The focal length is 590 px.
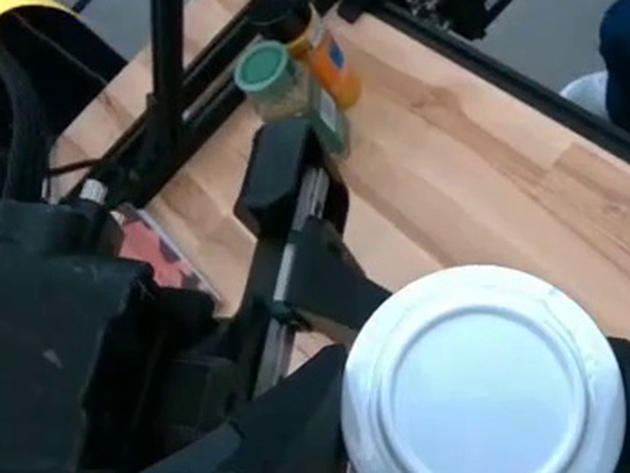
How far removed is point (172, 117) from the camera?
0.577 metres

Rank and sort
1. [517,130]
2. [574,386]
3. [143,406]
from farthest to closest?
[517,130] → [143,406] → [574,386]

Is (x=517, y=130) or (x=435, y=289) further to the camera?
(x=517, y=130)

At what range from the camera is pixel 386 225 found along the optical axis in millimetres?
468

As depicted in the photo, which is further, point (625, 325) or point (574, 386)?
point (625, 325)

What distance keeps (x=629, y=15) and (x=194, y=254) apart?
0.576 metres

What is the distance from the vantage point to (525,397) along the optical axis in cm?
8.4

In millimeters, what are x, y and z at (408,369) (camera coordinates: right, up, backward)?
(14, -21, -90)

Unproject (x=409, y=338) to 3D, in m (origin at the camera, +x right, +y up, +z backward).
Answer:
(0.015, -0.016, -0.091)

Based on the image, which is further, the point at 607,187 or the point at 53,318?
the point at 607,187

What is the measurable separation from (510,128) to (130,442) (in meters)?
0.385

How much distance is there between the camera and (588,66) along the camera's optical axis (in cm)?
123.3

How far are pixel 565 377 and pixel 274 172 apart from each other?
120mm

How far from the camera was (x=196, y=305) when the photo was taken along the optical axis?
0.174 m

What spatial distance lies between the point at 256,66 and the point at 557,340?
39.8cm

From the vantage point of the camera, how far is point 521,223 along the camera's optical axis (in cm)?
41.1

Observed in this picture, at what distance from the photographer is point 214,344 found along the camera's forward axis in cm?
17.3

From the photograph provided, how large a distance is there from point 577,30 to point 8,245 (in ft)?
4.624

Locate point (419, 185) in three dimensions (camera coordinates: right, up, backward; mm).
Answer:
(84, 41, -468)

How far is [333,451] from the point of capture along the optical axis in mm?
83

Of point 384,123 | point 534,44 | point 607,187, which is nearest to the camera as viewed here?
point 607,187

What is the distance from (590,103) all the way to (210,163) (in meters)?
0.747

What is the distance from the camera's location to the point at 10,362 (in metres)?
0.123
